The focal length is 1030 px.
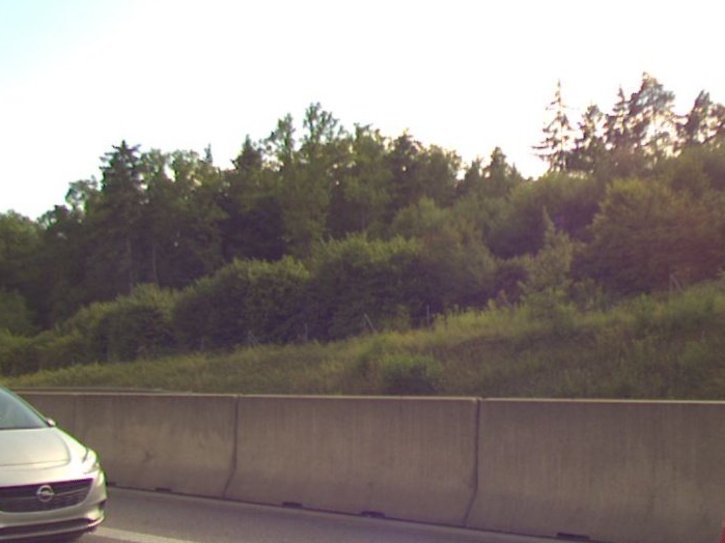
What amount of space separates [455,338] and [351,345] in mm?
6380

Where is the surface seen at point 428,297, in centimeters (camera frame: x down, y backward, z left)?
(130, -5109, -332)

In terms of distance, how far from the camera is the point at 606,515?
8.33 metres

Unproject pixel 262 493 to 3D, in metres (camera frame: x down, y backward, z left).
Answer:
(2.36, -11.22, 1.08)

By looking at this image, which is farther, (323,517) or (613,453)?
(323,517)

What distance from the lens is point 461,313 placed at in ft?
166

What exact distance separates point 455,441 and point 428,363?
27.8m

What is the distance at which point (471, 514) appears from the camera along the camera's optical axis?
929 cm

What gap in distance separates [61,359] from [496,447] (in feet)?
215

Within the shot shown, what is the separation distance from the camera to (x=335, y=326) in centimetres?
5285

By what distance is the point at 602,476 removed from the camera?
848 centimetres

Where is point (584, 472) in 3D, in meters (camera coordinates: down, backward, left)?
(1.66, -8.61, -1.89)

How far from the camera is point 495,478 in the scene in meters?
9.24

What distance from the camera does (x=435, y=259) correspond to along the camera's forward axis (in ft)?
169

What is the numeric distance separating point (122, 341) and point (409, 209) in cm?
2438

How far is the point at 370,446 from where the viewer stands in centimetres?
1034

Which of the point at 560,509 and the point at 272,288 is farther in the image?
the point at 272,288

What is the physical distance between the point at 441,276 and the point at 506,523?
41779mm

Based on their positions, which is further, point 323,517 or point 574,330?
point 574,330

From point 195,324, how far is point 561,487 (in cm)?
5173

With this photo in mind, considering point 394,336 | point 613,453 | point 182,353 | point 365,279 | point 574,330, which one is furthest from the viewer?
point 182,353

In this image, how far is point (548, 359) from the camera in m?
35.3

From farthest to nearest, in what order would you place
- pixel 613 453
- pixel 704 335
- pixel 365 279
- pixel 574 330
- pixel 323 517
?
pixel 365 279, pixel 574 330, pixel 704 335, pixel 323 517, pixel 613 453
